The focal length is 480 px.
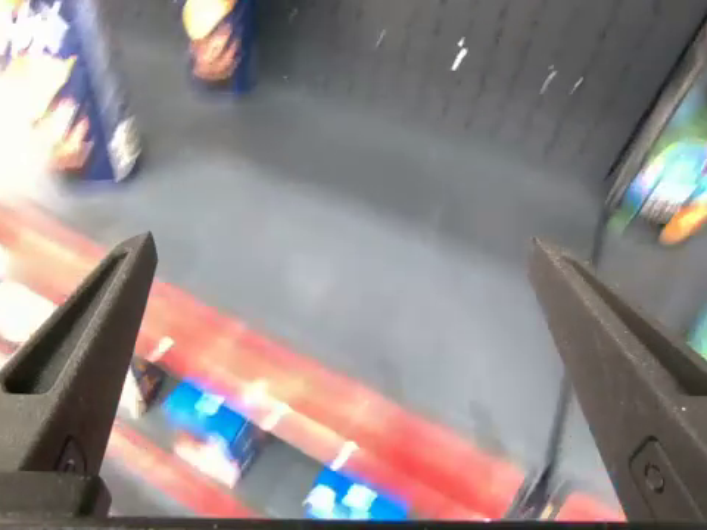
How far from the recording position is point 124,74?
48.5 cm

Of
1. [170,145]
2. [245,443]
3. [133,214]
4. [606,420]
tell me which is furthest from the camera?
[245,443]

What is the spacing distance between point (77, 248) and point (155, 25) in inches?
13.90

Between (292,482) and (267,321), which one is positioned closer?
(267,321)

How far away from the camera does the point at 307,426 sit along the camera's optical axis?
263 millimetres

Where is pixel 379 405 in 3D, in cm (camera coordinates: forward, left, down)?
(27.5, -1.4, 8.0)

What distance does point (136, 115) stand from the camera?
43.8 centimetres

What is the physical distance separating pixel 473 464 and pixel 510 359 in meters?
0.072

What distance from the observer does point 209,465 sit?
59.6cm

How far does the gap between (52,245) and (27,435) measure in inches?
12.33

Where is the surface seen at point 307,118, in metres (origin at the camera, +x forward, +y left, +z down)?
(0.459, 0.045, -0.140)

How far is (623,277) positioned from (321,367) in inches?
8.92

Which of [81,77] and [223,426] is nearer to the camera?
[81,77]

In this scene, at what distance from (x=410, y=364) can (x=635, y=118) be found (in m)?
0.276

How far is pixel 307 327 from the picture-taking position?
0.304 metres

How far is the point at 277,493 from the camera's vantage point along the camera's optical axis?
1.992 ft

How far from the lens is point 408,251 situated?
35.6 cm

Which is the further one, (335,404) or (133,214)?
(133,214)

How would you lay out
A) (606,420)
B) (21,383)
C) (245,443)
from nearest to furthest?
(21,383) → (606,420) → (245,443)

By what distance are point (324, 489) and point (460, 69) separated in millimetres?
434

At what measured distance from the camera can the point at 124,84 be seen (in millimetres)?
472

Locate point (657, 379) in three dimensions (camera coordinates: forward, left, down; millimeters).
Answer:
(84, -50, 19)

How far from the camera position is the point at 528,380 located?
29.4cm
